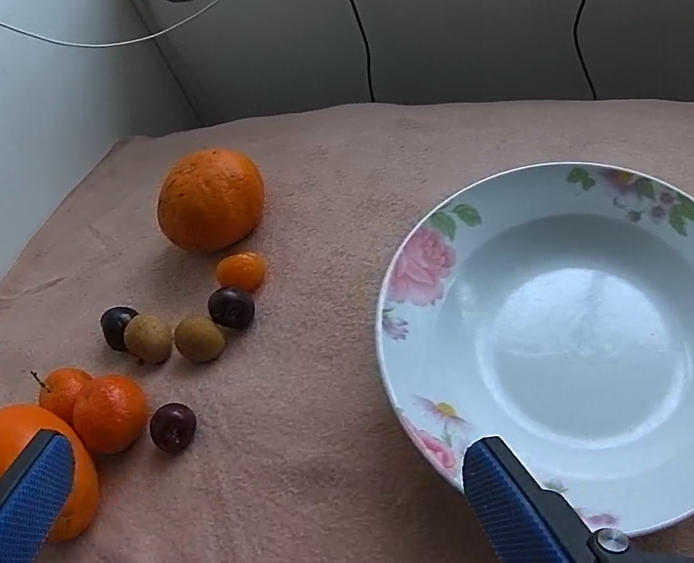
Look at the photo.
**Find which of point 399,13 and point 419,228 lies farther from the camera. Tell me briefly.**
Comparing point 399,13 with point 419,228, the object at greater depth is point 399,13.

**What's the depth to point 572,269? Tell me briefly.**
Along the camera's viewing axis, point 572,269 is 21.2 centimetres out.

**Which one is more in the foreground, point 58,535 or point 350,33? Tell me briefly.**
Comparing point 58,535 and point 350,33, the smaller distance from the camera belongs to point 58,535.

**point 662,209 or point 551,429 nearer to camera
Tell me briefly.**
Between point 551,429 and point 662,209, the nearer to the camera turns out to be point 551,429.

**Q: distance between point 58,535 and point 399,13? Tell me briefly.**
A straight line from point 58,535 to point 399,13 would be 50.4 centimetres long.

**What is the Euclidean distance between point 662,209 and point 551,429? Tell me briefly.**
In the real scene, point 662,209 and point 551,429 are separated by 12.3 centimetres, point to point.

